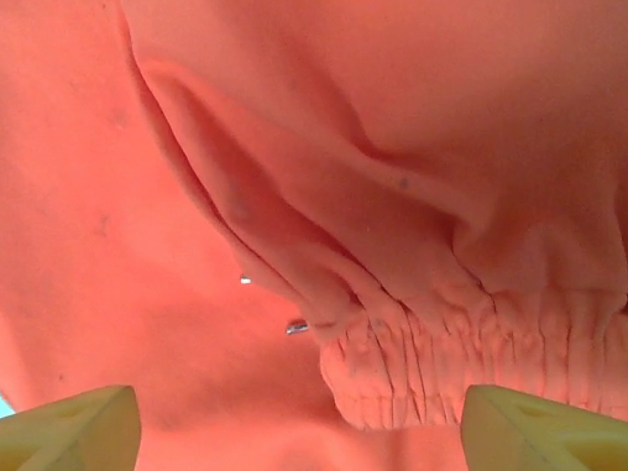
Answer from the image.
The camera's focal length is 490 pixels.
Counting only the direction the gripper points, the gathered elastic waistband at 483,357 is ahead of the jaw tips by 4.0 centimetres.
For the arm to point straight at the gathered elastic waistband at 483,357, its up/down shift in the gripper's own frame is 2.2 centimetres down.
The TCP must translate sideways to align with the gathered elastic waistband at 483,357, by 5.3 centimetres right.
